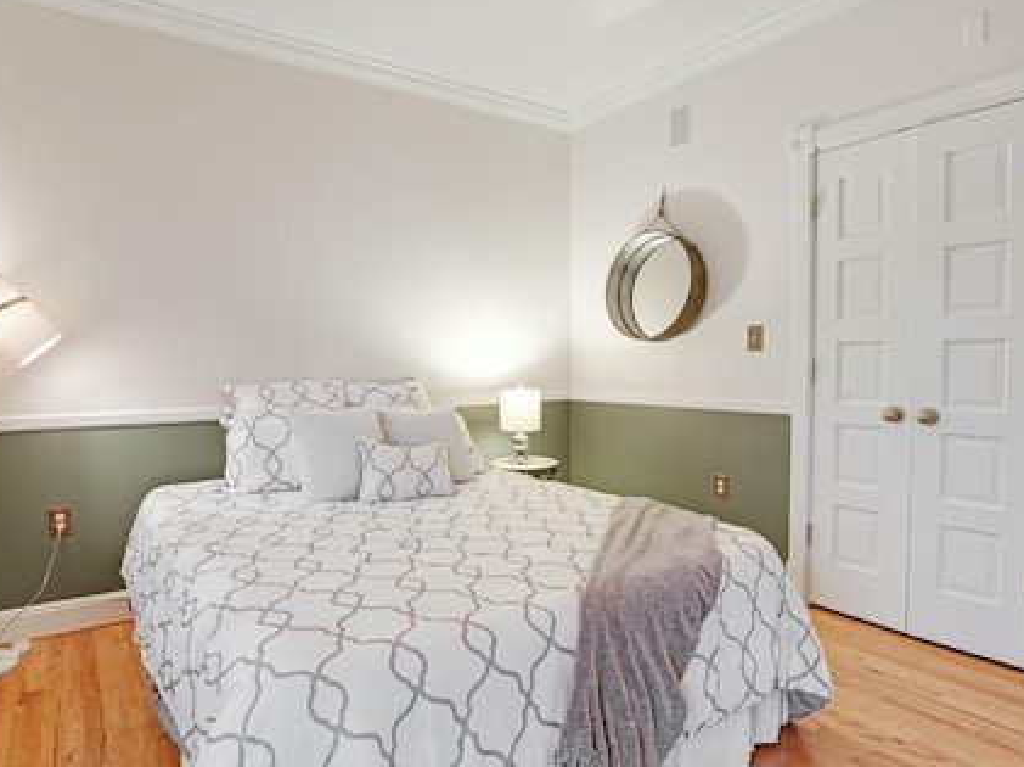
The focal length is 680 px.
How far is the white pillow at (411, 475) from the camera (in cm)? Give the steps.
Edges: (361, 472), (452, 475)
Physical size ≈ 35.0 cm
Size in pixels = √((452 − 361)² + (475 − 472)²) = 91 px
Distance from the camera = focal length × physical size / size in pixels = 680 × 35.0 / 91 = 261.5 cm
